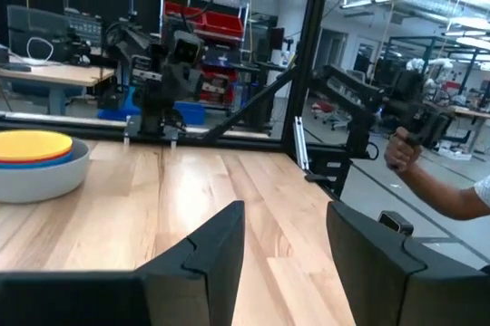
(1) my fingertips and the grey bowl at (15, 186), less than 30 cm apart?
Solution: No
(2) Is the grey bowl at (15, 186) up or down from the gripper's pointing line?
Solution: Down
